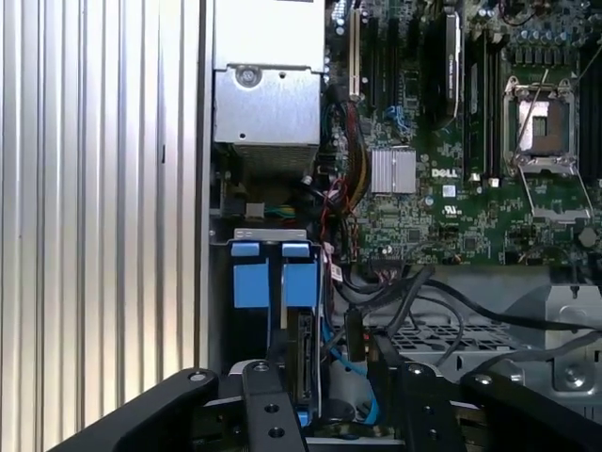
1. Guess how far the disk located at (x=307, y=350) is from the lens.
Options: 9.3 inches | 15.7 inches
9.3 inches
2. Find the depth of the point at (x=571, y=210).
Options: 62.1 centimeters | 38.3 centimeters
38.3 centimeters
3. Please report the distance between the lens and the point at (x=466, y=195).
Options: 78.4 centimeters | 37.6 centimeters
37.6 centimeters
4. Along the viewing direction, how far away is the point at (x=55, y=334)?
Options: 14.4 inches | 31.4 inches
14.4 inches
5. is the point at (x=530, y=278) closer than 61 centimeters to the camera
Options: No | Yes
Yes
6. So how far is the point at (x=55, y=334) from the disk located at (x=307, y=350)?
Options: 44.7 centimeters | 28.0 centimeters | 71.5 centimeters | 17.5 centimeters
28.0 centimeters
